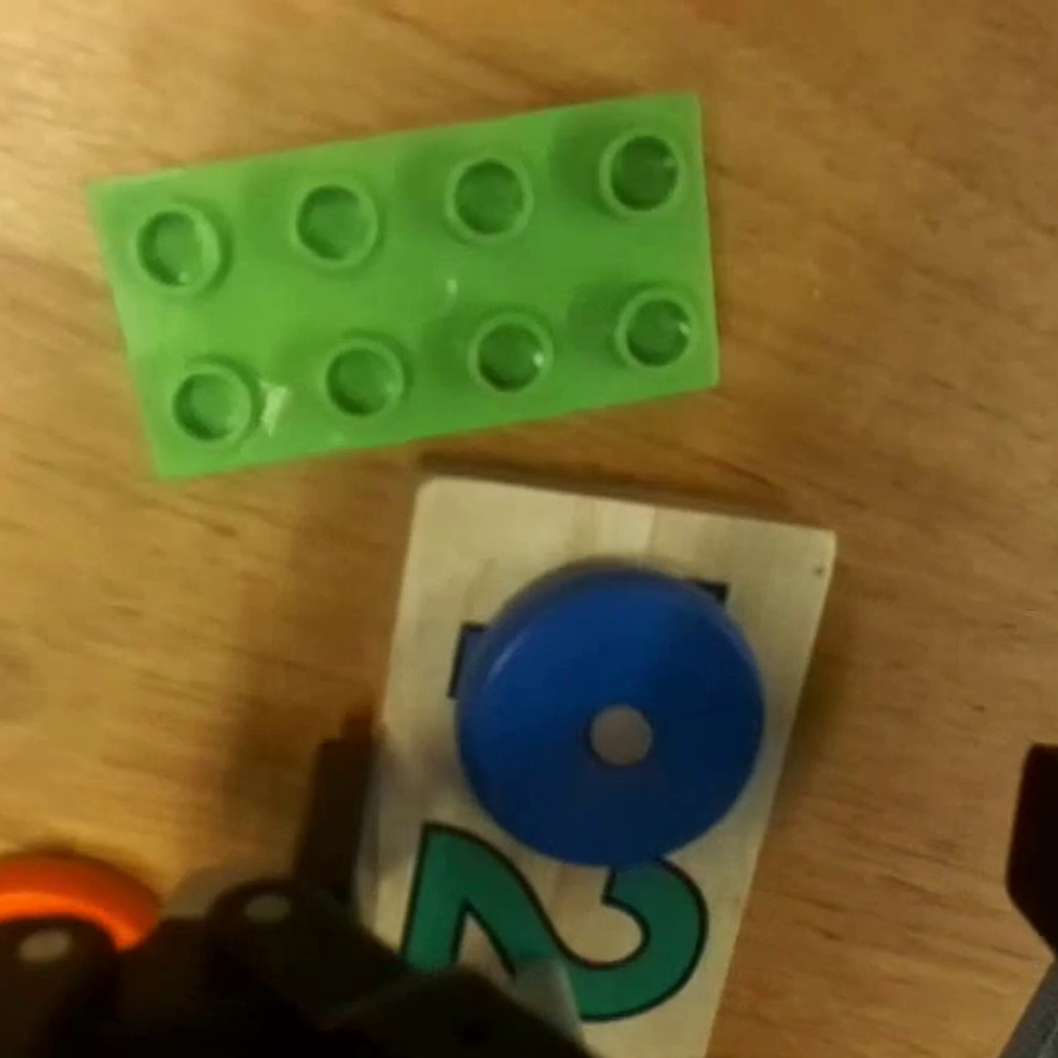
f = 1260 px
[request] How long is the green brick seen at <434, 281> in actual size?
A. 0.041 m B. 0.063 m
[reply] B.
